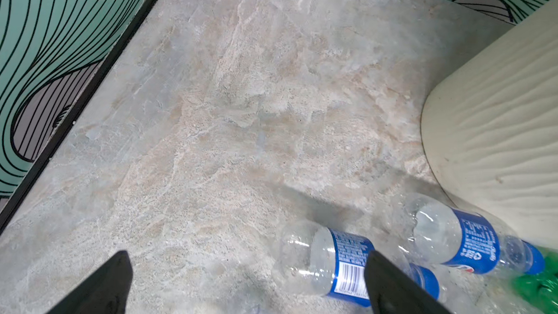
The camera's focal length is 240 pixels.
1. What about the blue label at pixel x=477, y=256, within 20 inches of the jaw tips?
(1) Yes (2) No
1
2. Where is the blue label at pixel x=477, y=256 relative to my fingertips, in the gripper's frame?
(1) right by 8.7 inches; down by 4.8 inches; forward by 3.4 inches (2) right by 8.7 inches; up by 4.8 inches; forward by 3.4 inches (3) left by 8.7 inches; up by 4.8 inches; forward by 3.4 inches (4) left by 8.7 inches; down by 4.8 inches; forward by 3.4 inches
1
